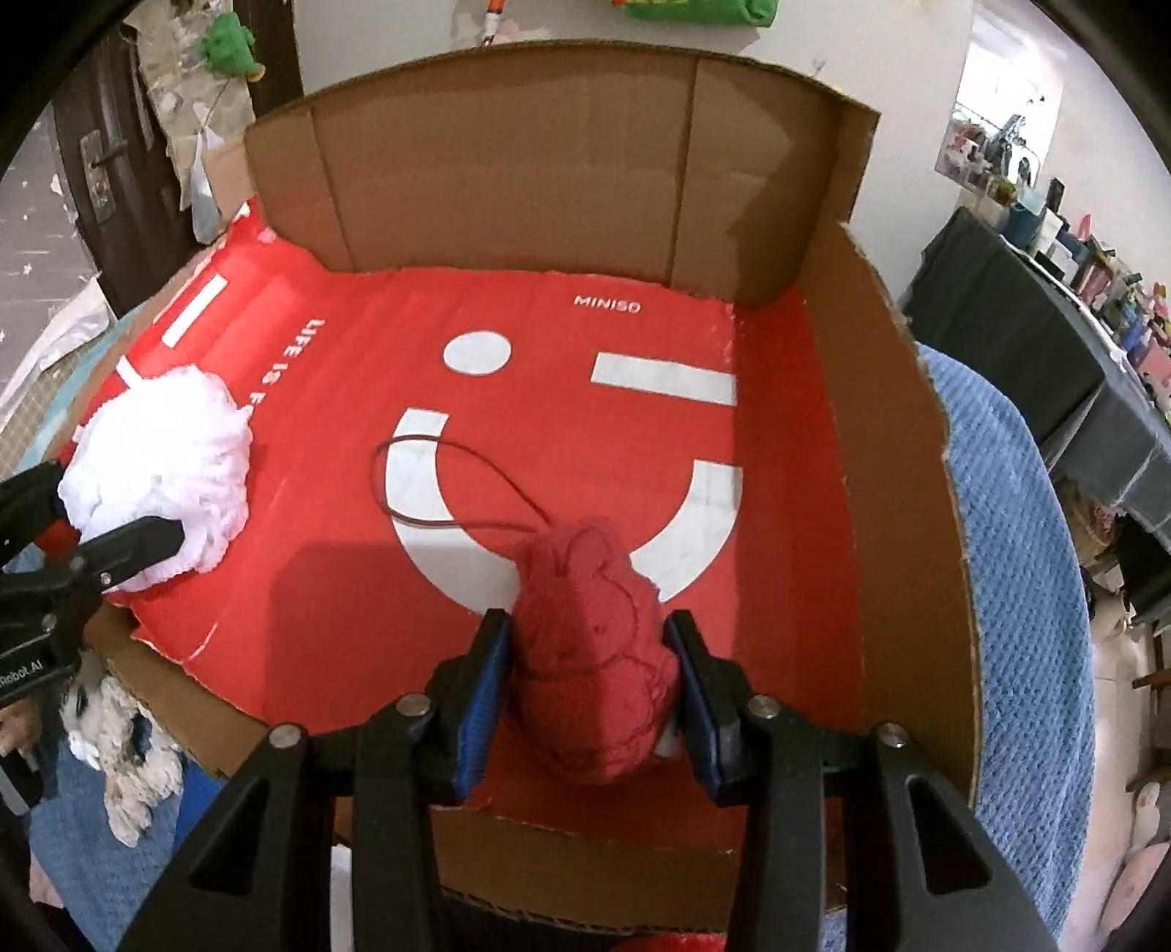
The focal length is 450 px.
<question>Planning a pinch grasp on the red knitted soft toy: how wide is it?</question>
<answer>About 36 millimeters.</answer>
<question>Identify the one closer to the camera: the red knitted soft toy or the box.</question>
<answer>The red knitted soft toy.</answer>
